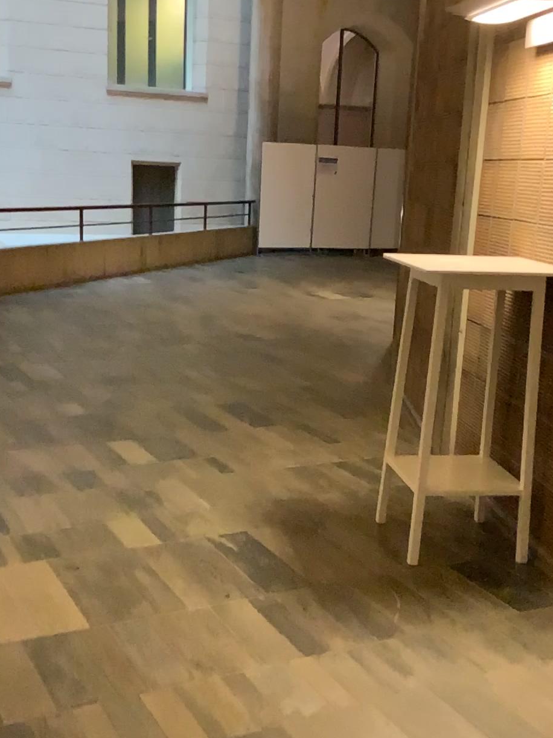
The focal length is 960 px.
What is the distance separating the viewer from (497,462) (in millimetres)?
4122

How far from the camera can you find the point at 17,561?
364cm

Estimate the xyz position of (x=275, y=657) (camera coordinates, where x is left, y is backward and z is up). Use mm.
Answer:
(3, -3021, -915)

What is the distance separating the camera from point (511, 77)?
14.1 ft

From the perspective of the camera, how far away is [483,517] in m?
4.28

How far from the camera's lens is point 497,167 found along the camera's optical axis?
4.48 metres

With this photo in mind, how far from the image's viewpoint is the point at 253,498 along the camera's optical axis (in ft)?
14.6

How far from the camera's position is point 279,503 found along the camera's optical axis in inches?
174

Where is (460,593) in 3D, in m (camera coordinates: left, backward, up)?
(-0.69, -3.55, -0.84)

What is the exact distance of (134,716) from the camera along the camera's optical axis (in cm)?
264

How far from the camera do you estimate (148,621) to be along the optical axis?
323 cm

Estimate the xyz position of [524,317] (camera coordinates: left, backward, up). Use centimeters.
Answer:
(-101, -394, 21)
